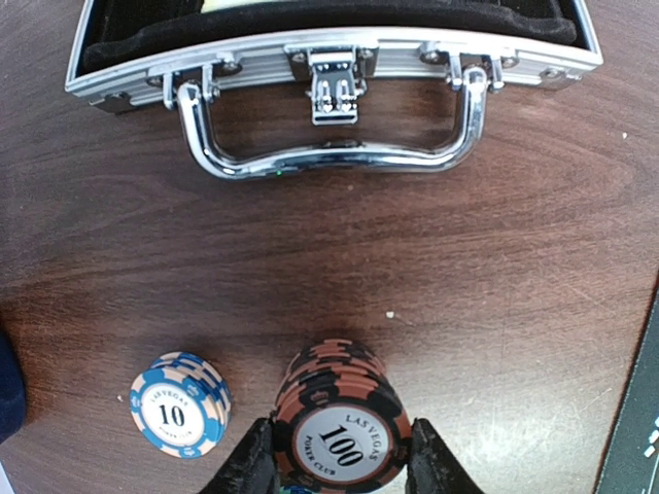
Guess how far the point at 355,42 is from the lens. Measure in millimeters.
93 millimeters.
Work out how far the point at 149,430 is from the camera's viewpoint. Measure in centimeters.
11.5 centimeters.
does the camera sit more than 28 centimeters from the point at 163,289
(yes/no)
No.
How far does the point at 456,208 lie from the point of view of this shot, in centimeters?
12.6 centimeters.
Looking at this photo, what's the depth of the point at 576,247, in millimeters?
125 millimeters.
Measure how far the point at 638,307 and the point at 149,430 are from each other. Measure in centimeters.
22.9 centimeters.
